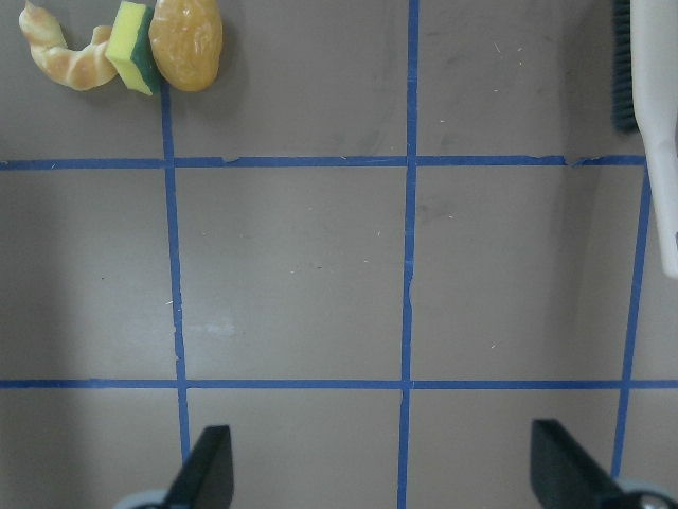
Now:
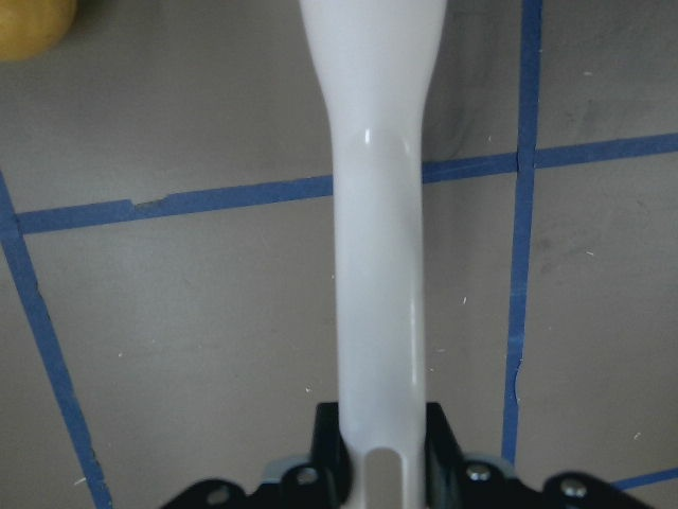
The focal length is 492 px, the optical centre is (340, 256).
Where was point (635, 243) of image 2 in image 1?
[477, 214]
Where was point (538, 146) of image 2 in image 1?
[417, 154]
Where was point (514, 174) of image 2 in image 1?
[405, 167]
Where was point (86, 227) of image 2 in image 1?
[201, 167]
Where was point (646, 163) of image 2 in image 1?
[479, 170]
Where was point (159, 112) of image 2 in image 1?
[241, 119]
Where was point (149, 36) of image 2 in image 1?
[242, 88]
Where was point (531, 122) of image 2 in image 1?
[413, 142]
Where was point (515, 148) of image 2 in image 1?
[405, 154]
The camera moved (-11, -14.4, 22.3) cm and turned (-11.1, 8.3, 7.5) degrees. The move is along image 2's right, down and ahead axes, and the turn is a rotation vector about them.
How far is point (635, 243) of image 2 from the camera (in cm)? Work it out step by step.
In image 1: (477, 214)
Lens distortion: small
Without the rotation = (477, 214) rotated by (11.1, -8.3, -7.5) degrees = (394, 105)
Disparity in x = 394 - 635 = -241 px
Pixels from centre = 394 - 340 = 54 px
Depth = (focal length * move right - pixels from centre * move ahead) / disparity = (492 * (-11) - 54 * 22.3) / (-241) = (-5412 - 1204.2) / (-241) = -6616.2 / (-241) = 27.5 cm
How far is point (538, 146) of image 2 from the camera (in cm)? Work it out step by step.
In image 1: (417, 154)
Lens distortion: small
Without the rotation = (417, 154) rotated by (11.1, -8.3, -7.5) degrees = (327, 46)
Disparity in x = 327 - 538 = -211 px
Pixels from centre = 327 - 340 = -13 px
Depth = (focal length * move right - pixels from centre * move ahead) / disparity = (492 * (-11) - (-13) * 22.3) / (-211) = (-5412 - (-289.9)) / (-211) = -5122.1 / (-211) = 24.3 cm
